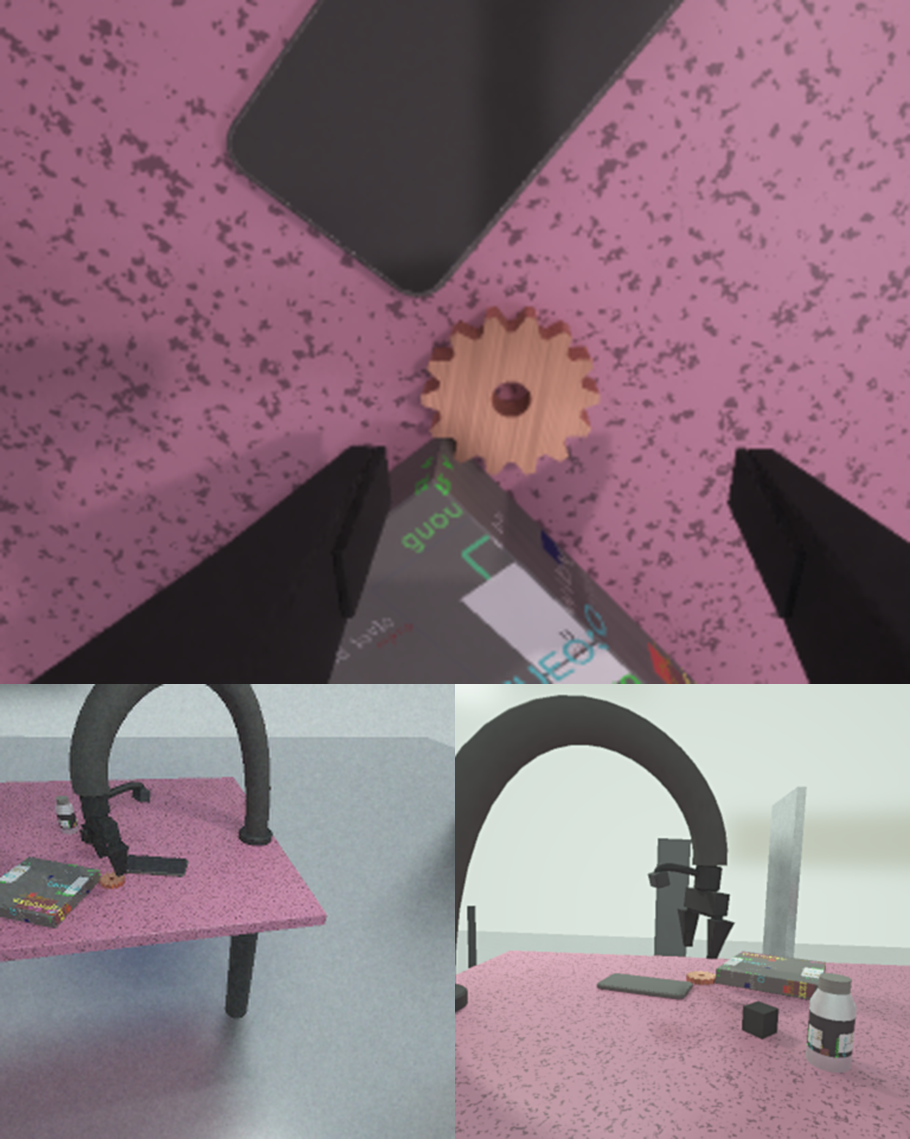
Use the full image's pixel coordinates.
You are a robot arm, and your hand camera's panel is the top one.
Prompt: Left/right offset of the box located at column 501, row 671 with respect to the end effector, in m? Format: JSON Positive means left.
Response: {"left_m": 0.017}

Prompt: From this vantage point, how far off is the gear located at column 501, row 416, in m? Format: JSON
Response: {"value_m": 0.170}

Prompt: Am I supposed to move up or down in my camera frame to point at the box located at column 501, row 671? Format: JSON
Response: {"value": "down"}

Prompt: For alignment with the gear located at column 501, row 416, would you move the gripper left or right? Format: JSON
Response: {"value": "left"}

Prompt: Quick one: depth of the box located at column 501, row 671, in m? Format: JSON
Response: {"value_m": 0.177}

